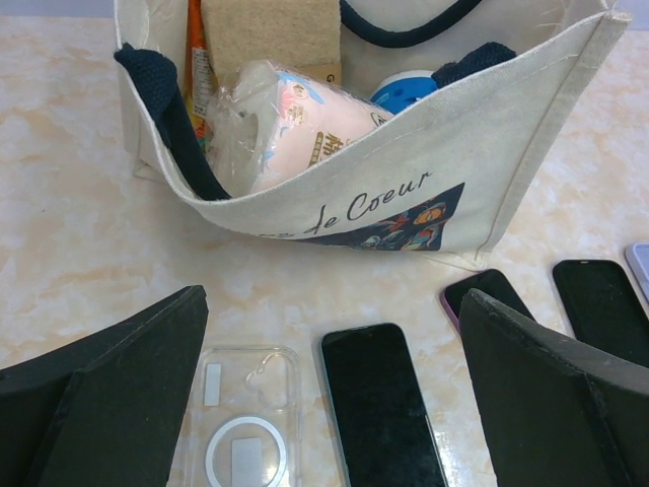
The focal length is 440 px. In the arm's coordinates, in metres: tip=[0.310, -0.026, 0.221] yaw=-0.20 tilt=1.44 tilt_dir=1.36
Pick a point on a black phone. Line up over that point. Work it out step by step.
Black phone: pixel (391, 459)
Spot straight below the gripper: (286, 419)
Gap right in the picture ≈ 0.077 m
Gap up in the picture ≈ -0.025 m
Picture right, in the arm's axes = (cos(yaw), sin(yaw)) = (cos(-0.20), sin(-0.20)) = (0.980, -0.199)
Picture up, in the arm's axes = (-sin(yaw), cos(yaw)) = (0.199, 0.980)
Move = gap right × picture right + gap up × picture up = 0.077 × (0.980, -0.199) + (-0.025) × (0.199, 0.980) = (0.070, -0.040) m
Target = tip + move = (0.310, -0.026) + (0.070, -0.040) = (0.380, -0.066) m
Distance to move = √(0.070² + (-0.040)²) = 0.081 m
Lined up to begin with (within 0.02 m)? 0.081 ≥ 0.02, so no
